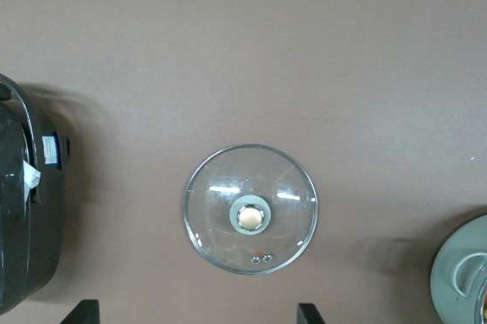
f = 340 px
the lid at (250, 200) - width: 0.238 m
